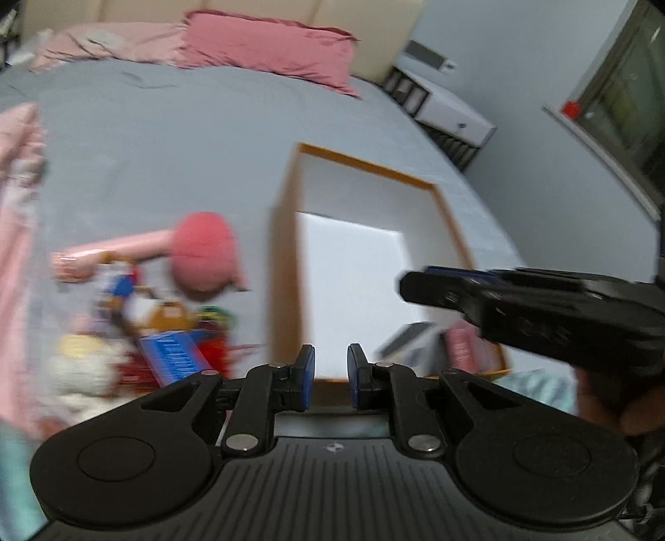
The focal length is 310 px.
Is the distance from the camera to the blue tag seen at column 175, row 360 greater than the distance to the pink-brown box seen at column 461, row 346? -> no
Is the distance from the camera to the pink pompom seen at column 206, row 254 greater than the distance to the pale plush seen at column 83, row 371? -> yes
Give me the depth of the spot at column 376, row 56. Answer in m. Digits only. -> 1.200
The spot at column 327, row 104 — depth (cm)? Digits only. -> 86.1
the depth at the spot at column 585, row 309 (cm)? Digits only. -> 9.5
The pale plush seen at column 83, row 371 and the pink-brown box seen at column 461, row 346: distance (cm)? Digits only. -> 35.3
